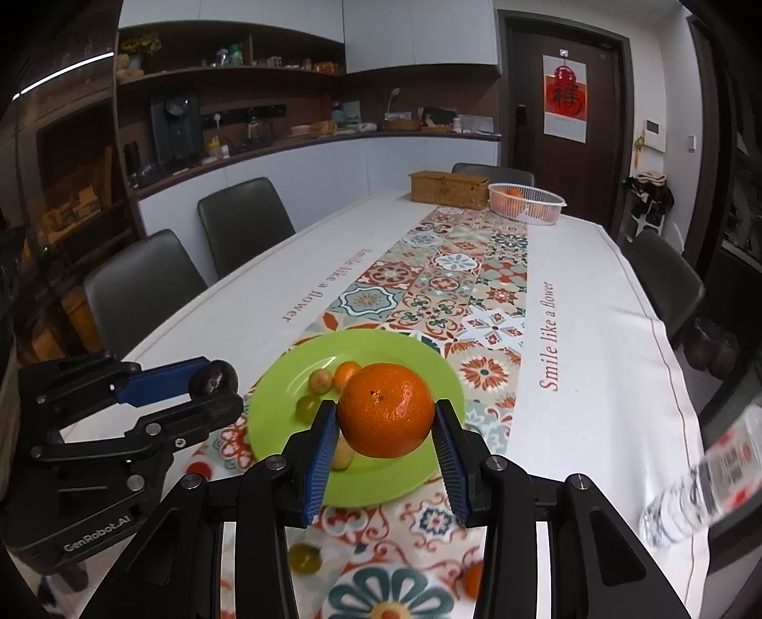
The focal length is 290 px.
Q: Do you know how wide the bright orange mandarin is? Use centimeters.
A: 3.7 cm
Q: Give me the depth of the bright orange mandarin. Use centimeters.
A: 10.2 cm
